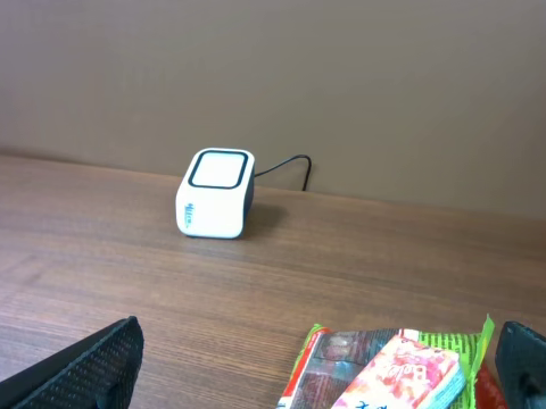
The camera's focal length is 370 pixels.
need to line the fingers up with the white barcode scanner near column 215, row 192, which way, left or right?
left
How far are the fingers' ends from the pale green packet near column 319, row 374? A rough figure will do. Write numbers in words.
twenty centimetres
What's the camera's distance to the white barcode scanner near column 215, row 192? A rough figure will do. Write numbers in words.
forty-eight centimetres
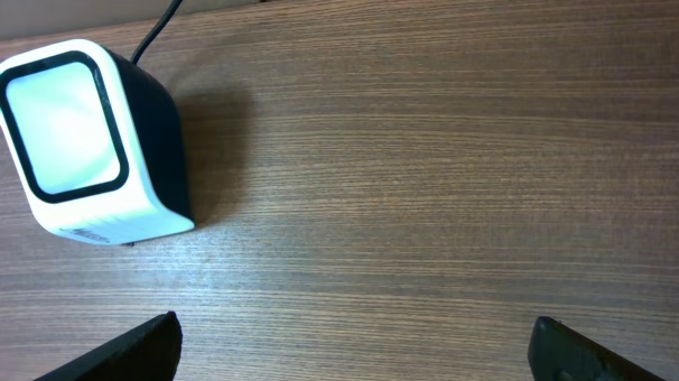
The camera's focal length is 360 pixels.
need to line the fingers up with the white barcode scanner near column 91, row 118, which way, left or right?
left
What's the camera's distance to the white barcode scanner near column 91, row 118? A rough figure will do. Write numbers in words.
twenty-two centimetres
